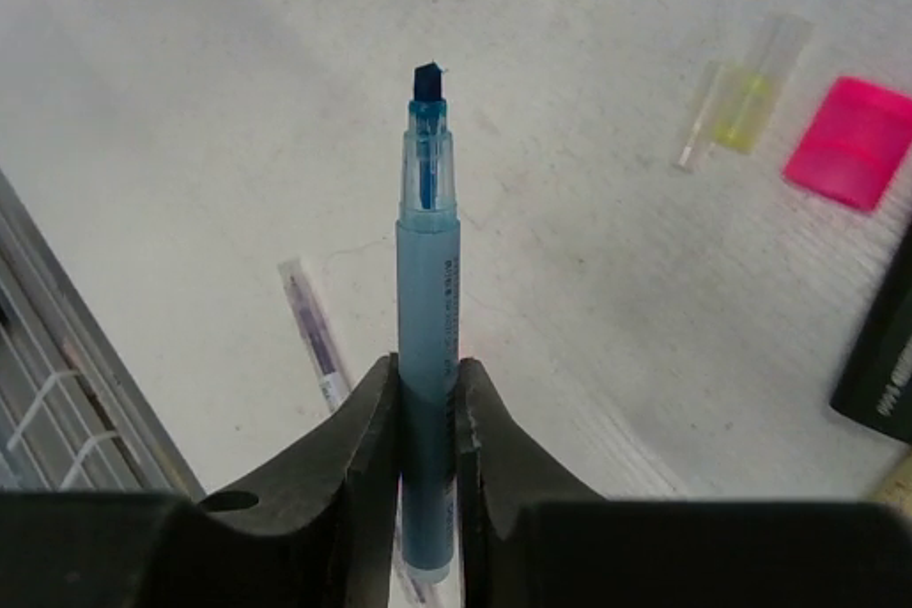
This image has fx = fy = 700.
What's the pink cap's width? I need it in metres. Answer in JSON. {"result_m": 0.026}
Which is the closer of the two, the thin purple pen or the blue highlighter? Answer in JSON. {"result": "blue highlighter"}
